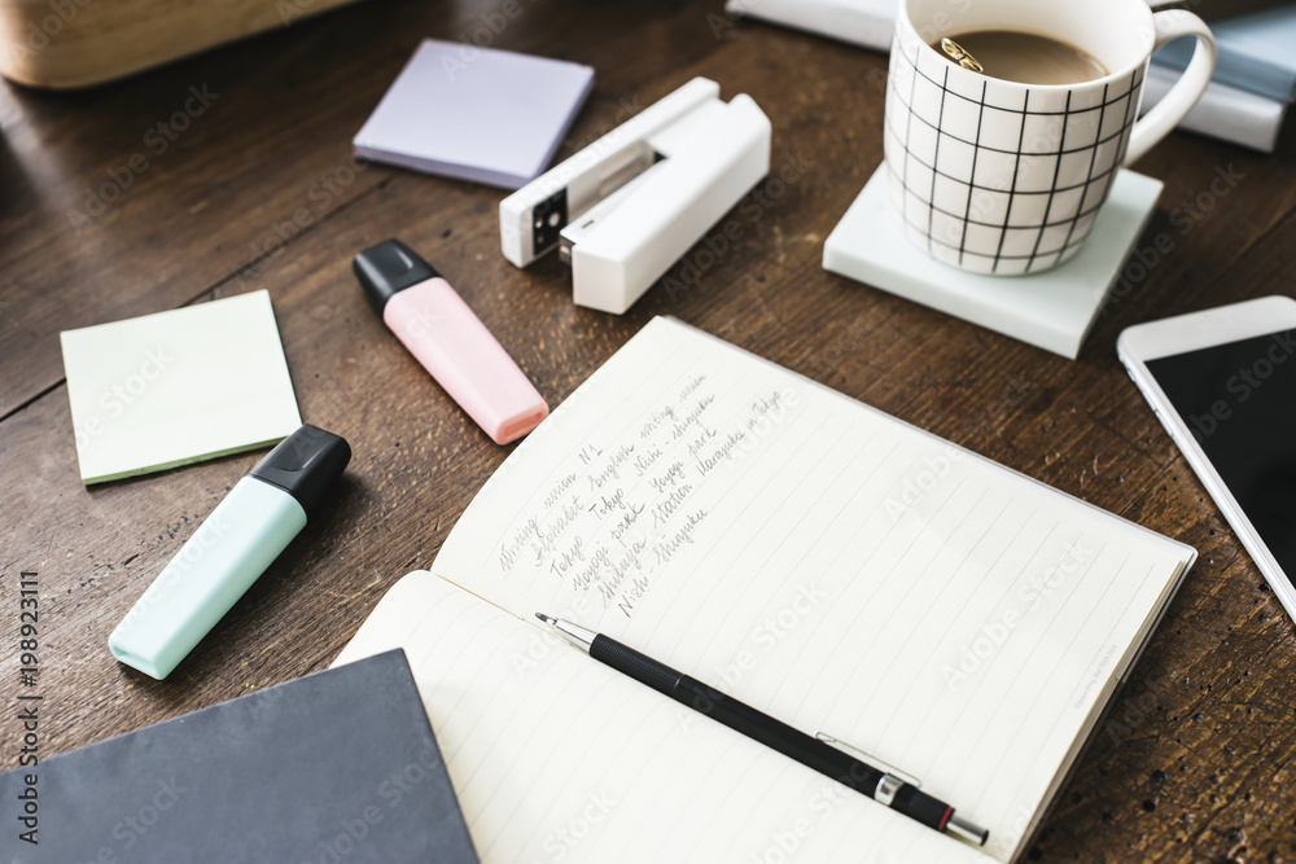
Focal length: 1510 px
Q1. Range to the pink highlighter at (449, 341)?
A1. About 54.3 cm

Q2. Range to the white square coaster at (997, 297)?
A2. About 55.6 cm

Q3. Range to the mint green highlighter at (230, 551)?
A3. About 48.2 cm

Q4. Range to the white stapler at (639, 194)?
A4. About 56.8 cm

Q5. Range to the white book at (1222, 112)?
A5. About 61.5 cm

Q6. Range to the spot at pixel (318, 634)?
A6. About 48.2 cm

